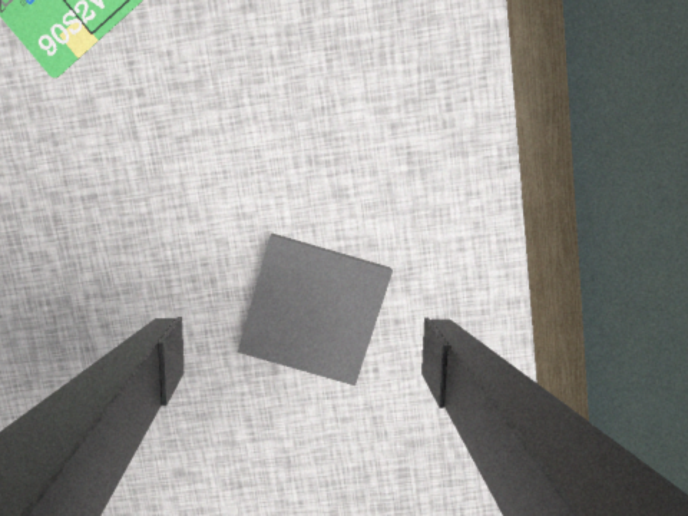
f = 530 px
- depth of the tile at (314, 308) (centimeters): 26.1
- range to the spot at (238, 231) (centimeters): 26.2
- measured distance the spot at (255, 397) to the tile at (314, 308) (centimeters): 6.0
- the spot at (576, 341) distance to camera (centimeters): 96.3
- line length the spot at (271, 99) to the spot at (367, 381) (centimeters): 14.9
- distance camera to the spot at (271, 99) (centimeters): 25.2
